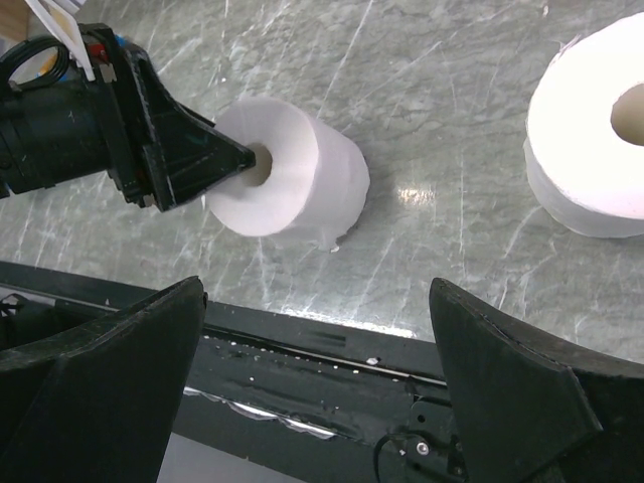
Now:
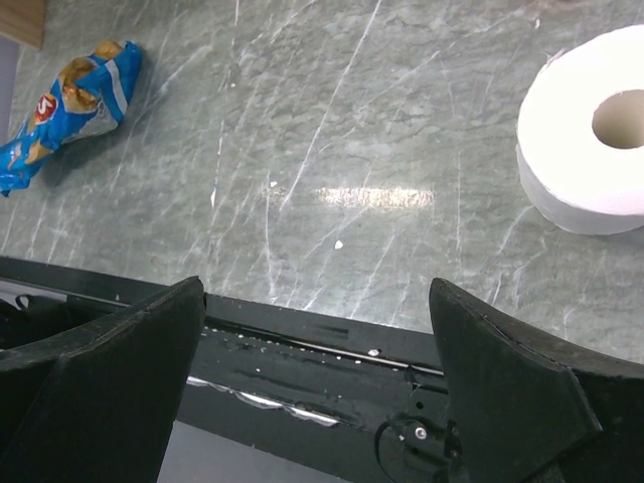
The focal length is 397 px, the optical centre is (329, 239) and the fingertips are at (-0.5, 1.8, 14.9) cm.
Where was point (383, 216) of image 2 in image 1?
[382, 218]
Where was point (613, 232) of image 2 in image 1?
[628, 235]
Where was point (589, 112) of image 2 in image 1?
[607, 105]
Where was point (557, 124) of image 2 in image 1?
[571, 118]
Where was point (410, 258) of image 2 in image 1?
[410, 262]
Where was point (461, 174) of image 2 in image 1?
[464, 173]
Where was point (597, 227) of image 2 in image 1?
[610, 230]
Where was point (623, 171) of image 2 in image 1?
out of view
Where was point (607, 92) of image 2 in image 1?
[627, 82]
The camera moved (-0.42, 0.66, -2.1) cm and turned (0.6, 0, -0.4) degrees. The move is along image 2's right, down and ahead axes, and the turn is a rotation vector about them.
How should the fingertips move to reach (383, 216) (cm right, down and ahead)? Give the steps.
Same point in image 1: (382, 218)
Lens distortion: small
Corrected for the turn = (382, 218) rotated by (-0.6, 0, 0.4) degrees = (382, 223)
Shift in y = 223 − 216 = 7 px, too small to triangulate
Depth by eye ≈ 38.5 cm
Right of the camera = (x − centre x) × depth ÷ focal length = (383 − 329) × 38.5 ÷ 397 = 5.2 cm
Down from the camera = (y − centre y) × depth ÷ focal length = (216 − 239) × 38.5 ÷ 397 = -2.2 cm
Offset = (right, down, depth) − fingertips = (5.2, -2.2, 38.5) − (-0.5, 1.8, 14.9) = (5.7, -4.0, 23.6) cm
Between the fingers? no
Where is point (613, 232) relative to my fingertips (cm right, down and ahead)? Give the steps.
Same point in image 1: (628, 235)
Lens distortion: small
Corrected for the turn = (628, 235) rotated by (-0.6, 0, 0.4) degrees = (628, 241)
Shift in x = 628 − 613 = 15 px
Pixels from centre = 628 − 329 = 299 px
Depth = (focal length × move right − pixels from centre × move ahead) ÷ shift = (397 × (-0.42) − 299 × (-2.1)) ÷ 15 = (-166.74 − (-627.9)) ÷ 15 = 461.16 ÷ 15 = 30.7 cm
Right of the camera ≈ 22.3 cm
Down from the camera ≈ -0.5 cm
Offset = (right, down, depth) − fingertips = (22.3, -0.5, 30.7) − (-0.5, 1.8, 14.9) = (22.8, -2.3, 15.8) cm
Between the fingers? no
